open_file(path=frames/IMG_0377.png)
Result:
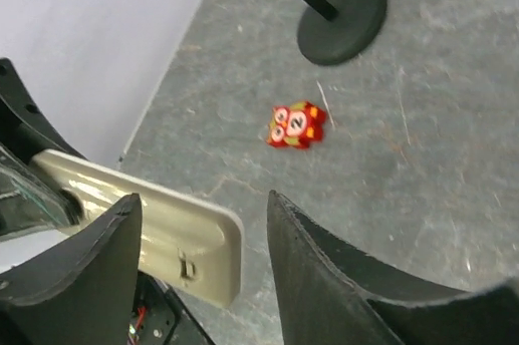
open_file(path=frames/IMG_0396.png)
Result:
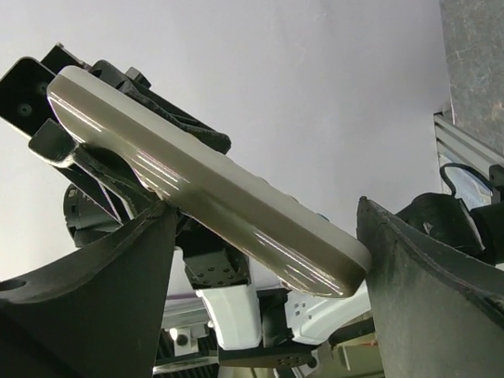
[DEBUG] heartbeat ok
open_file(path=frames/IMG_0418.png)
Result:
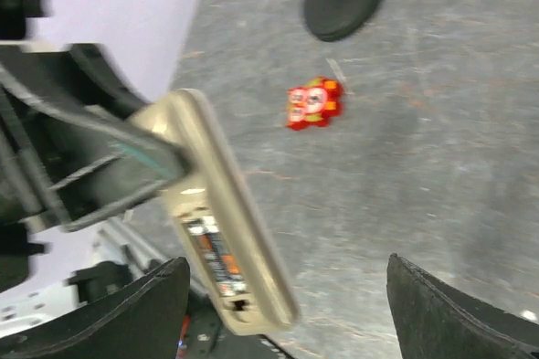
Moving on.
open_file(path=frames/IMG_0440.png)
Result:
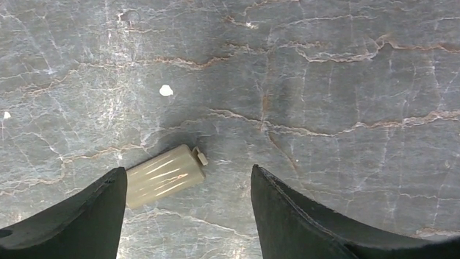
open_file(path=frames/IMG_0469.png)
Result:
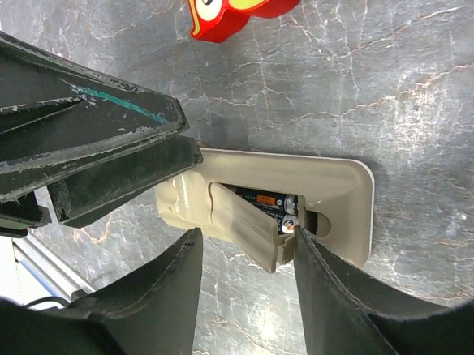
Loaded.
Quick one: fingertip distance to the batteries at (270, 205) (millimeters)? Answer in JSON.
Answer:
{"result_mm": 19}
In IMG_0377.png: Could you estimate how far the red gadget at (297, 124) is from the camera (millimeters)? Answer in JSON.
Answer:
{"result_mm": 504}
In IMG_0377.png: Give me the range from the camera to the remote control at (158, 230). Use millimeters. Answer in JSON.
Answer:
{"result_mm": 193}
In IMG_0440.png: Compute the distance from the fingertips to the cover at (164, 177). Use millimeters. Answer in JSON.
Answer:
{"result_mm": 40}
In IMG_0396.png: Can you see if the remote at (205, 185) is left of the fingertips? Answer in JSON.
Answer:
{"result": true}
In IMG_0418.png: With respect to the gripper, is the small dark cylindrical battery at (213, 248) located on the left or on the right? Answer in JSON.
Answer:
{"result": "left"}
